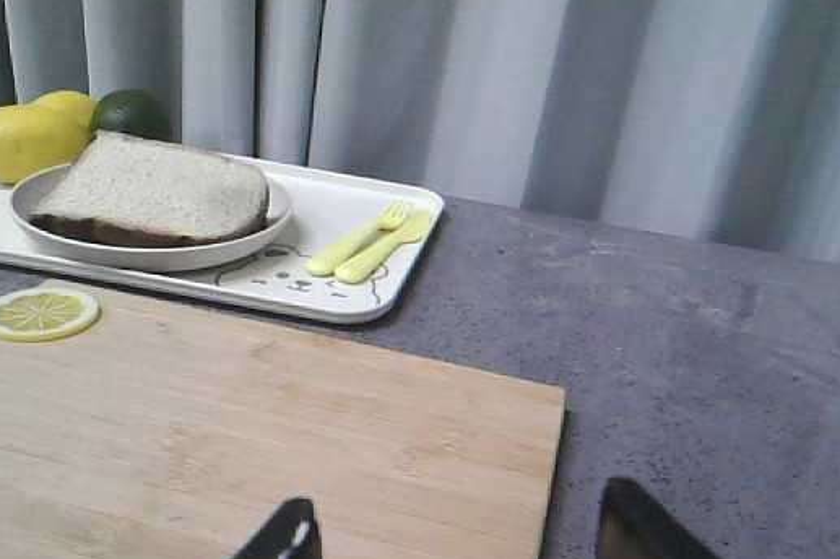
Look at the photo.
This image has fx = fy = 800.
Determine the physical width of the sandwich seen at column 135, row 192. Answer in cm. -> 13.9 centimetres
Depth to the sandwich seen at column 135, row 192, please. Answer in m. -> 0.552 metres
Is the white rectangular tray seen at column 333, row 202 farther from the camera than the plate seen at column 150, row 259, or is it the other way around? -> the white rectangular tray
